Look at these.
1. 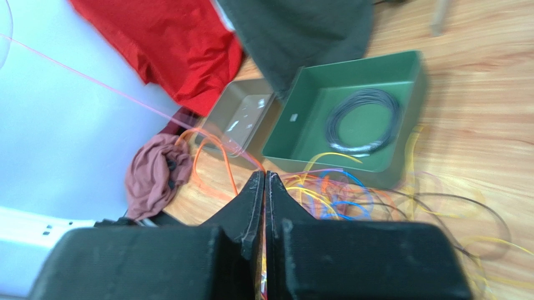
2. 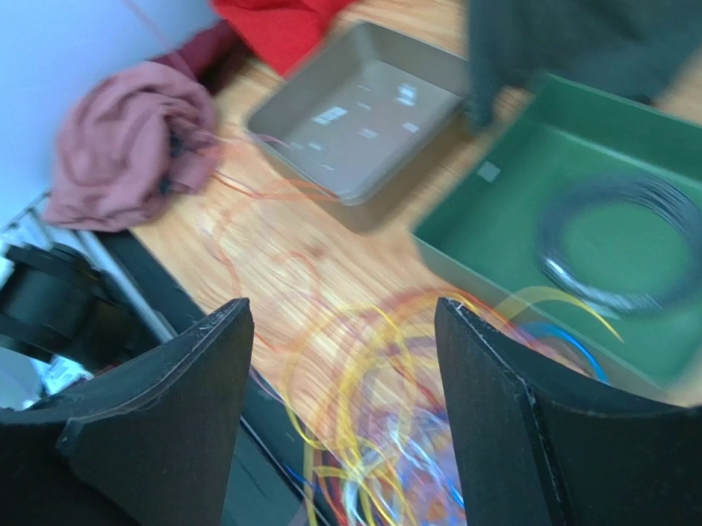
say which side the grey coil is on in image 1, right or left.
right

